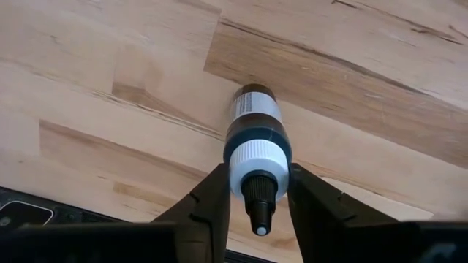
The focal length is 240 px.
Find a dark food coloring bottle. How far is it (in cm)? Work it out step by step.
Pixel: (257, 147)
Endpoints: (224, 155), (288, 163)
Size in the image = √((288 − 224)² + (163 − 155)²) = 64 px
Real size ≈ 3.0 cm
Distance = focal length × real size ÷ size in the image = 240 × 3.0 ÷ 64 = 11.2 cm
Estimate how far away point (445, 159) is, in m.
0.205
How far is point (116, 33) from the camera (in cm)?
16.7
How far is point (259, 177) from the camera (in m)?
0.095
